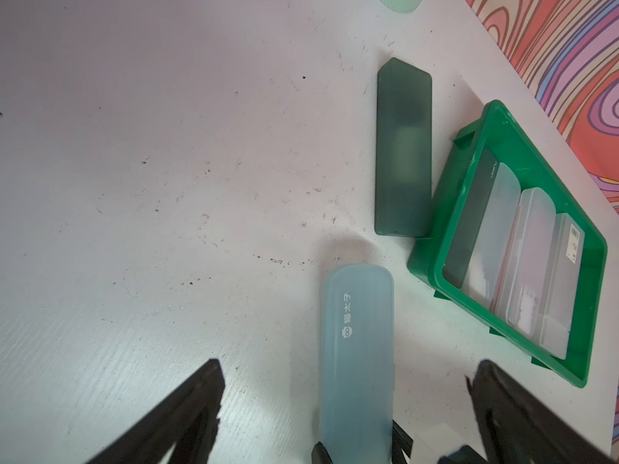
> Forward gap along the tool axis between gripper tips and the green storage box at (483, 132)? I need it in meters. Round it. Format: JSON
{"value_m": 0.27}
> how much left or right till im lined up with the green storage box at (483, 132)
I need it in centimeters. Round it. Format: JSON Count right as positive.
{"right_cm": 17}
